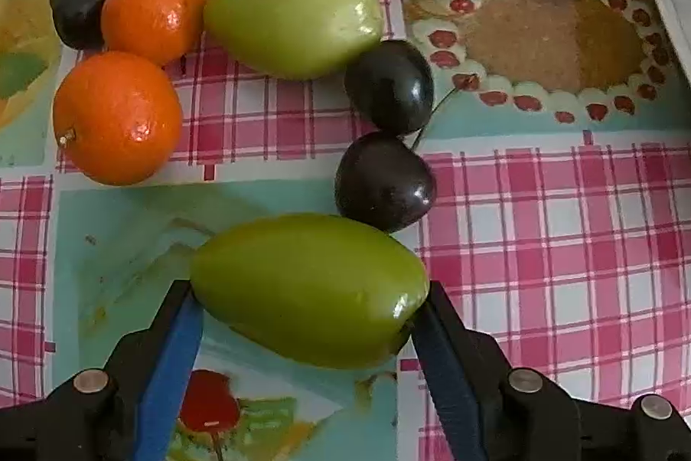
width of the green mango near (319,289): 3.5 cm
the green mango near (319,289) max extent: 4.8 cm
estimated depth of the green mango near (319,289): 9.7 cm
